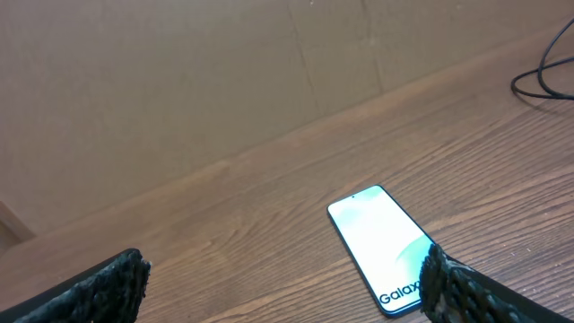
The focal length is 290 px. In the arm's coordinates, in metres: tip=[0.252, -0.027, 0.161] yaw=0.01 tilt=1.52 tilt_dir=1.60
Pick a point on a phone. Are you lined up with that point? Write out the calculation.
Phone: pixel (387, 241)
Spot straight below the gripper: below the picture
Offset right in the picture ≈ 0.053 m
Offset up in the picture ≈ 0.151 m
Picture right, in the arm's axes = (cos(yaw), sin(yaw)) = (cos(0.01), sin(0.01)) = (1.000, 0.010)
Picture up, in the arm's axes = (-sin(yaw), cos(yaw)) = (-0.010, 1.000)
Move = offset right × picture right + offset up × picture up = 0.053 × (1.000, 0.010) + 0.151 × (-0.010, 1.000) = (0.051, 0.152) m
Target = tip + move = (0.252, -0.027) + (0.051, 0.152) = (0.303, 0.125) m
Length of the move = √(0.051² + 0.152²) = 0.160 m
Lined up (within 0.02 m)? 0.160 ≥ 0.02, so no
